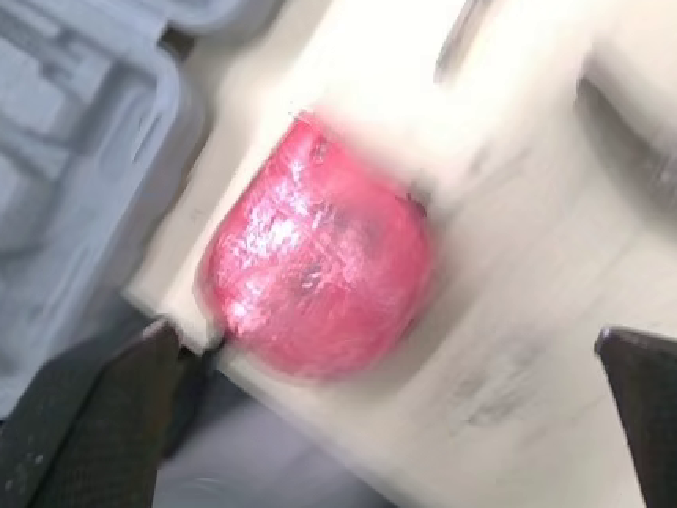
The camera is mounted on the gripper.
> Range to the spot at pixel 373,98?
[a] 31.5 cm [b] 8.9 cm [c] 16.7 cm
c
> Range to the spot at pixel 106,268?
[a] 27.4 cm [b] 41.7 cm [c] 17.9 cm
c
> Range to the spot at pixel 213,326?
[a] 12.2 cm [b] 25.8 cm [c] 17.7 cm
c
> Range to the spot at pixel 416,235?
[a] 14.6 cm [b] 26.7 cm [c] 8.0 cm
a
